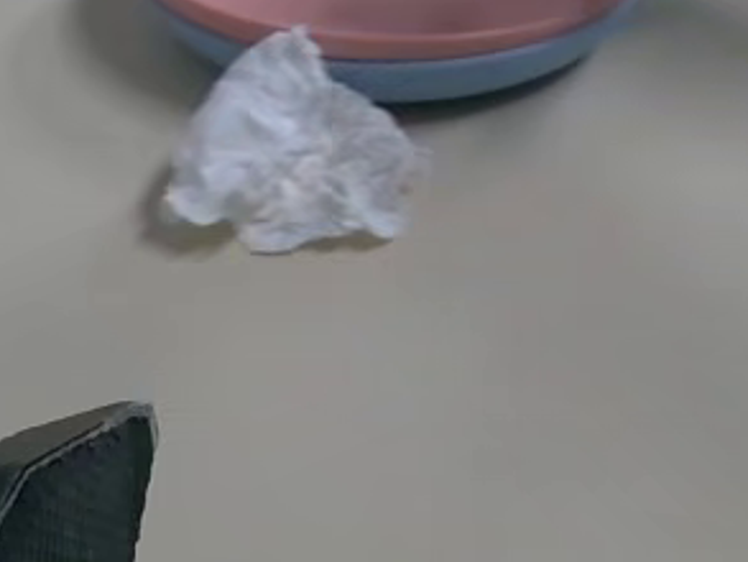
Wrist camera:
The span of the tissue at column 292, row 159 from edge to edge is 6.3 cm.
